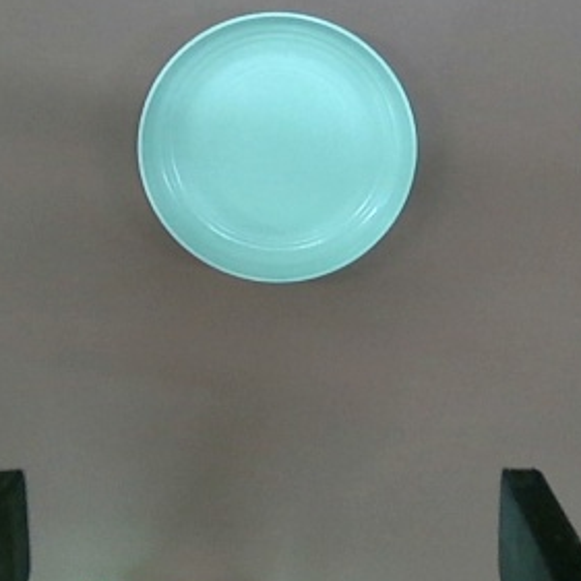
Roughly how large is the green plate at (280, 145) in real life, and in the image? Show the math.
Physical span ≈ 20.1 cm
Edge pixels: (137, 147), (418, 147)
Apparent span = 418 − 137 = 281 px
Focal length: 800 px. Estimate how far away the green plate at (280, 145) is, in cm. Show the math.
Depth = focal length × physical span / apparent span = 800 × 20.1 / 281 = 57.2 cm
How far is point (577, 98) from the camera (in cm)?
59.6
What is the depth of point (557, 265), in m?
0.633
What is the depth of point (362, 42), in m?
0.578
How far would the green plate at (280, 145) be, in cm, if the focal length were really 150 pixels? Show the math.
Depth = focal length × physical span / apparent span = 150 × 20.1 / 281 = 10.7 cm
